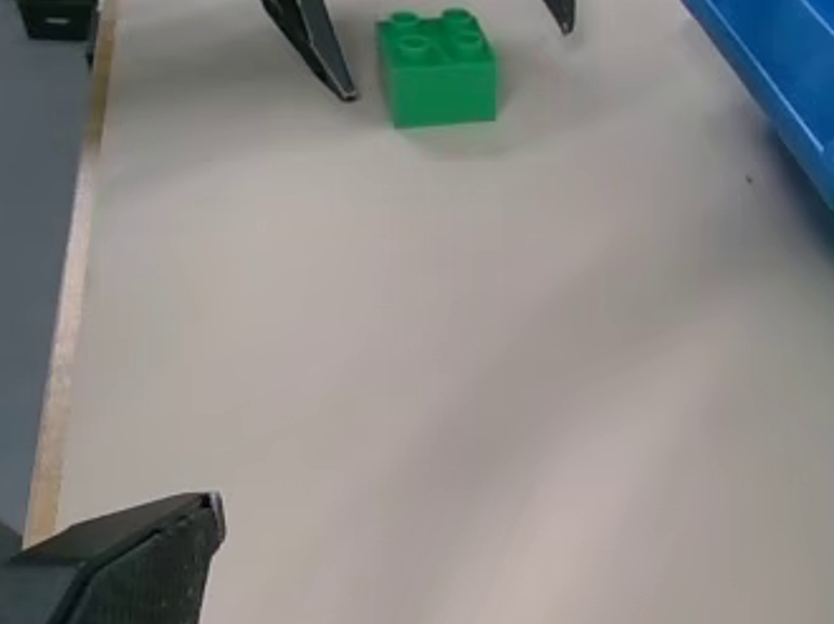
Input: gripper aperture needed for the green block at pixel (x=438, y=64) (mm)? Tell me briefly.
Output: Looks like 33 mm.
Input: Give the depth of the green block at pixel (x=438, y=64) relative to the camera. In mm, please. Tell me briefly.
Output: Roughly 284 mm.
